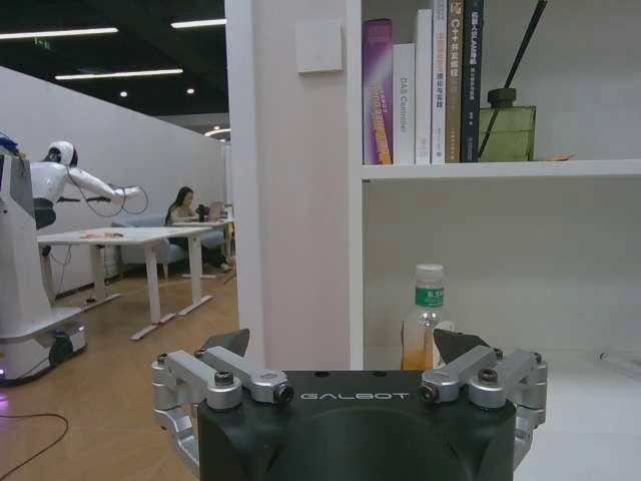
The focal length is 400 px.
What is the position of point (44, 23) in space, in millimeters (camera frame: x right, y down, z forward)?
(-4143, -3341, 5847)

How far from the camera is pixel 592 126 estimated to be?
695 mm

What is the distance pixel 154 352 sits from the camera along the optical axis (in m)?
2.638

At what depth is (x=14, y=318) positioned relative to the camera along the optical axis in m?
2.235

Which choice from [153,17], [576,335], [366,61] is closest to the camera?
[366,61]

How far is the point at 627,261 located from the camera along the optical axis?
0.719 metres

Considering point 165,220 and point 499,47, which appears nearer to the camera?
point 499,47

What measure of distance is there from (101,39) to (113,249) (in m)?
3.875

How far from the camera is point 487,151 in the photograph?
0.611 metres

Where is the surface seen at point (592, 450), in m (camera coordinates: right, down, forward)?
(0.314, 0.236, 0.454)

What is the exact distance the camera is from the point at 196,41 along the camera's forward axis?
20.566 feet

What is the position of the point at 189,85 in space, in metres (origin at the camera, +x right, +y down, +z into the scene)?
(-2.178, -2.660, 6.466)

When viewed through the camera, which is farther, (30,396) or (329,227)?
(30,396)

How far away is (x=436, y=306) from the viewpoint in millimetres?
559

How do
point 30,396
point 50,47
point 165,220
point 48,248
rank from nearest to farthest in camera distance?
point 30,396
point 48,248
point 165,220
point 50,47

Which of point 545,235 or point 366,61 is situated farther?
point 545,235

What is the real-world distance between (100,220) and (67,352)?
2.377 metres

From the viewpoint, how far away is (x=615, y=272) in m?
0.724

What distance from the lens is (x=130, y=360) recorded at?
2577 mm

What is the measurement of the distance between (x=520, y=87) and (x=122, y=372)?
254.5cm

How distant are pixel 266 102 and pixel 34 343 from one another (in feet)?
7.713

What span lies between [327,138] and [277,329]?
0.404 meters

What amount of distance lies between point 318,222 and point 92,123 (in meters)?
4.819
